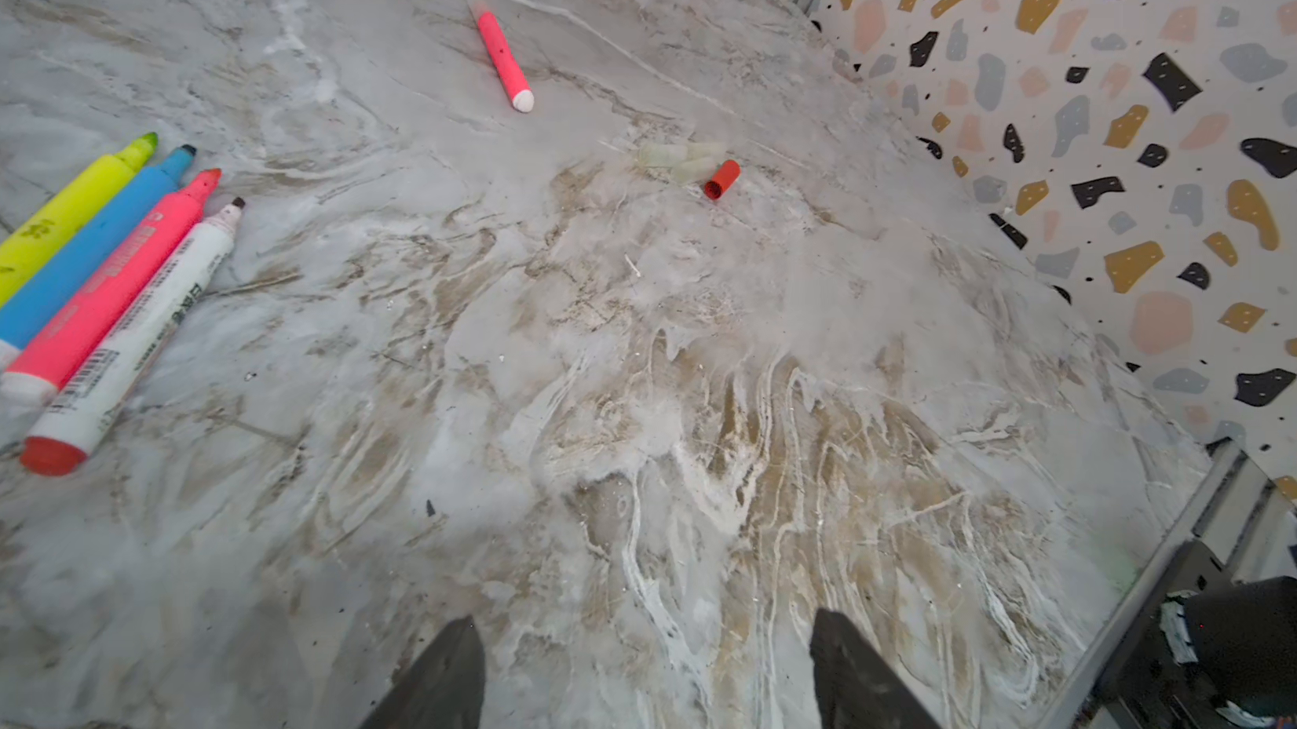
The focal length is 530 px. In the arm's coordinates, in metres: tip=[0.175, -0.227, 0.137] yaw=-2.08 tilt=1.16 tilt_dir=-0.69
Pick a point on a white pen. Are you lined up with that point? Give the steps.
White pen: at (138, 334)
Going straight down, the gripper lands at: (509, 727)
Gap right in the picture ≈ -0.157 m
Gap up in the picture ≈ 0.111 m
Picture right, in the arm's axes = (cos(yaw), sin(yaw)) = (cos(-2.08), sin(-2.08)) = (-0.487, -0.873)
Picture up, in the arm's axes = (-sin(yaw), cos(yaw)) = (0.873, -0.487)
Move = gap right × picture right + gap up × picture up = -0.157 × (-0.487, -0.873) + 0.111 × (0.873, -0.487) = (0.173, 0.083) m
New position = tip + move = (0.175, -0.227) + (0.173, 0.083) = (0.348, -0.144) m
Distance to move = √(0.173² + 0.083²) = 0.192 m
Lined up (within 0.02 m)? 0.192 ≥ 0.02, so no
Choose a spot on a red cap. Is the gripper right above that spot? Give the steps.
Red cap: at (721, 180)
Going straight down, the gripper lands at: (509, 727)
Gap right in the picture ≈ 0.110 m
Gap up in the picture ≈ 0.330 m
Picture right, in the arm's axes = (cos(yaw), sin(yaw)) = (cos(-2.08), sin(-2.08)) = (-0.487, -0.873)
Picture up, in the arm's axes = (-sin(yaw), cos(yaw)) = (0.873, -0.487)
Move = gap right × picture right + gap up × picture up = 0.110 × (-0.487, -0.873) + 0.330 × (0.873, -0.487) = (0.235, -0.257) m
New position = tip + move = (0.175, -0.227) + (0.235, -0.257) = (0.410, -0.484) m
Distance to move = √(0.235² + (-0.257)²) = 0.348 m
Lined up (within 0.02 m)? 0.348 ≥ 0.02, so no
